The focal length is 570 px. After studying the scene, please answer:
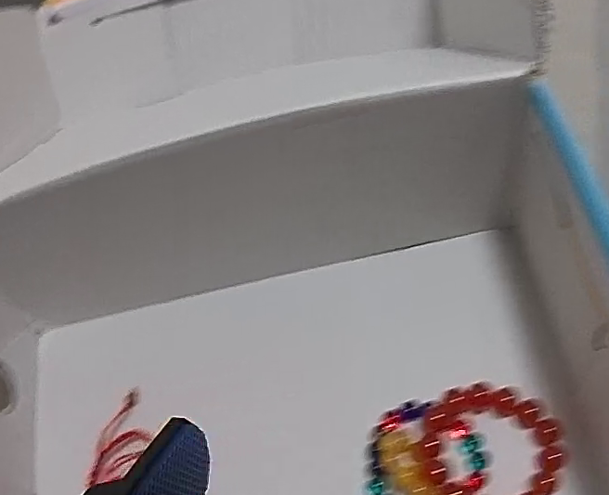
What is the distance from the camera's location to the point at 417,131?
10.47 inches

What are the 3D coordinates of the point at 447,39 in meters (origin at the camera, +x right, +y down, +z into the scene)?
(0.110, -0.171, 0.433)

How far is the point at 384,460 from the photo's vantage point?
25.6 cm

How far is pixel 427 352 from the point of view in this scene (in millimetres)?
301

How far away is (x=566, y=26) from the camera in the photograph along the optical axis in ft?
1.484

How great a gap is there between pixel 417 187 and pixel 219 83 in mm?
241

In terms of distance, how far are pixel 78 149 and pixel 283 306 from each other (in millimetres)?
148

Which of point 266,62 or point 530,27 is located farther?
point 266,62

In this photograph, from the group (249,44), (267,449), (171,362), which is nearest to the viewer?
(267,449)

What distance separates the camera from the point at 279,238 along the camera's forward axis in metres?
0.319

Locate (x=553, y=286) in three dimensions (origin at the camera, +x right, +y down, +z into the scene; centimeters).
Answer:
(12.8, 2.0, 27.5)

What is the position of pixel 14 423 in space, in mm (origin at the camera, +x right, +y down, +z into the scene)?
(-186, 103, 311)

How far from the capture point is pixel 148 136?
0.874ft

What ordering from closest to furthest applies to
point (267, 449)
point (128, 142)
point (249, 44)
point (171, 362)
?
point (128, 142) < point (267, 449) < point (171, 362) < point (249, 44)

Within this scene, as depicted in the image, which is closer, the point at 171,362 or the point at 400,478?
the point at 400,478

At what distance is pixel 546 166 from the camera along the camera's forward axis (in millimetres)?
245

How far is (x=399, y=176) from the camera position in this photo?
29.0cm

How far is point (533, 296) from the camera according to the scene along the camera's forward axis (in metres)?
0.305

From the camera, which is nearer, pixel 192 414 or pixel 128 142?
pixel 128 142

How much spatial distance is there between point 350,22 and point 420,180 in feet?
0.711

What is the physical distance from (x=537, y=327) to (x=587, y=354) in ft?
0.181

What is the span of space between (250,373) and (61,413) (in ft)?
0.429

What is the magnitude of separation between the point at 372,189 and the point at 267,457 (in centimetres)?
15.2
